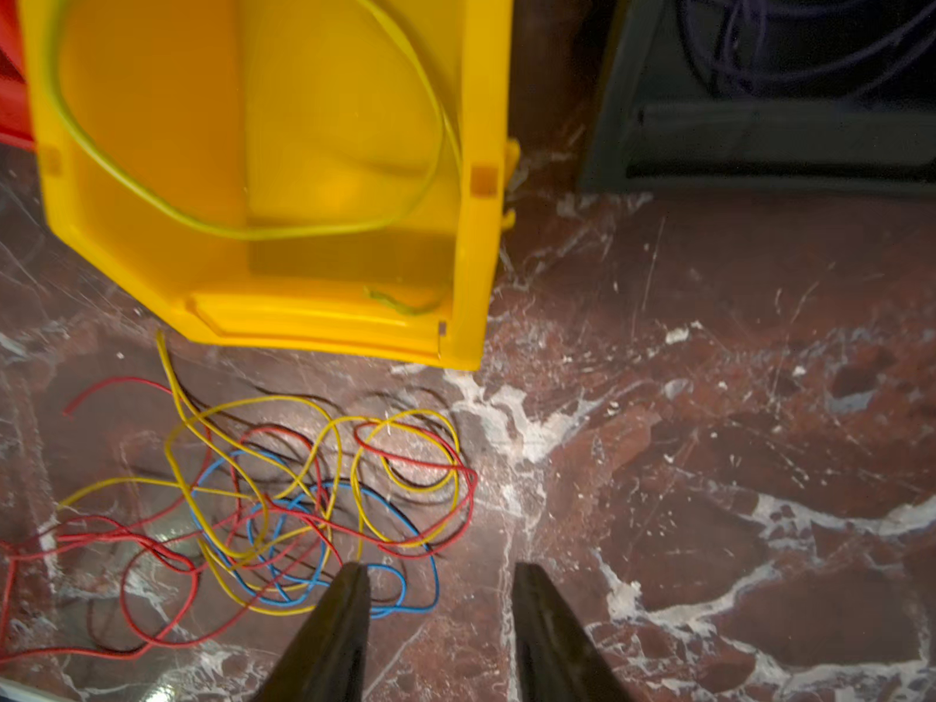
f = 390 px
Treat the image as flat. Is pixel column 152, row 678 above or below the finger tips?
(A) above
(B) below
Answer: B
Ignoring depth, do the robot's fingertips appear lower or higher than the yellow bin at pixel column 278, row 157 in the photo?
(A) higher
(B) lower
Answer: B
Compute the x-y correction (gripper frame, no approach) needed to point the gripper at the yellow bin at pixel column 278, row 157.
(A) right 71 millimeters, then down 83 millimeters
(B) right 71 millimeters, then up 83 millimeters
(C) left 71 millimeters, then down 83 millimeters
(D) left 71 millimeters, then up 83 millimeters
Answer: D
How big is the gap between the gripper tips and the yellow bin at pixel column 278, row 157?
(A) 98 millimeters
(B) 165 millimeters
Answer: B
